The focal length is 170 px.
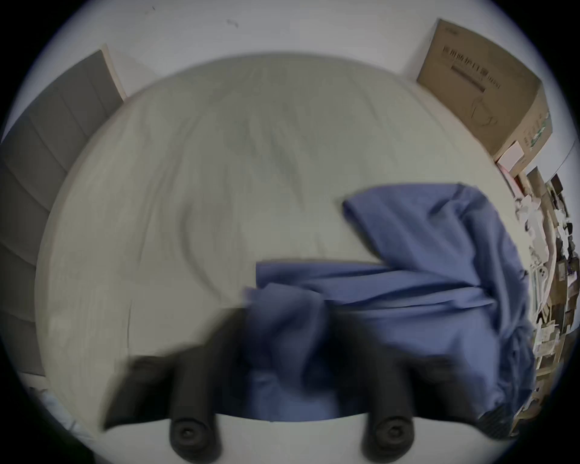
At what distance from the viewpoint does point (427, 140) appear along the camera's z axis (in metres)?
0.212

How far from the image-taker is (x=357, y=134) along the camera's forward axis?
0.623 feet

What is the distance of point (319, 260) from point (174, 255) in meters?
0.119

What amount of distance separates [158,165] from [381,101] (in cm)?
41.3

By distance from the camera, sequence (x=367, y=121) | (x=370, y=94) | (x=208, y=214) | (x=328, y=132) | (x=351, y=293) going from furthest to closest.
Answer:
(x=370, y=94) → (x=367, y=121) → (x=328, y=132) → (x=208, y=214) → (x=351, y=293)

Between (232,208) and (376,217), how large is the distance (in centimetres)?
12.2

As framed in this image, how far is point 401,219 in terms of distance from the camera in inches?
5.17

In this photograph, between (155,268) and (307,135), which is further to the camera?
(307,135)

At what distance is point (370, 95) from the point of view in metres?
0.263

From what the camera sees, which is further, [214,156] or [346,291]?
[214,156]

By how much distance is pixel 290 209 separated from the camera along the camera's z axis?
0.141 metres

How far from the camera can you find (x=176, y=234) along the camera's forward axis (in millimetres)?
128

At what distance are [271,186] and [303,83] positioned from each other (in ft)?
0.941

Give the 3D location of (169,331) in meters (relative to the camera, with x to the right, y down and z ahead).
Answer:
(-0.094, 0.077, 0.097)

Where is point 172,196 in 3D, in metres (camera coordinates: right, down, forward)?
(-0.118, -0.036, 0.144)

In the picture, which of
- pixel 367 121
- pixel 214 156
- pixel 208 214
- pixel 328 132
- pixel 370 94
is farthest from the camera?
pixel 370 94

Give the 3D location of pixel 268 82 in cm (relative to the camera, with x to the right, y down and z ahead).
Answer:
(-4.5, -30.8, 26.1)

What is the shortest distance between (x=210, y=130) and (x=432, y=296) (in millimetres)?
304

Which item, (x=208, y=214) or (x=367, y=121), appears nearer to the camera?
(x=208, y=214)

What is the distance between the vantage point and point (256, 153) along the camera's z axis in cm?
16.6

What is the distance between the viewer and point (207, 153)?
6.56 inches

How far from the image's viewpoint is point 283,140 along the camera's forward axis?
0.576 feet

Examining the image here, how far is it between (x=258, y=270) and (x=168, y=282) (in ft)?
0.254
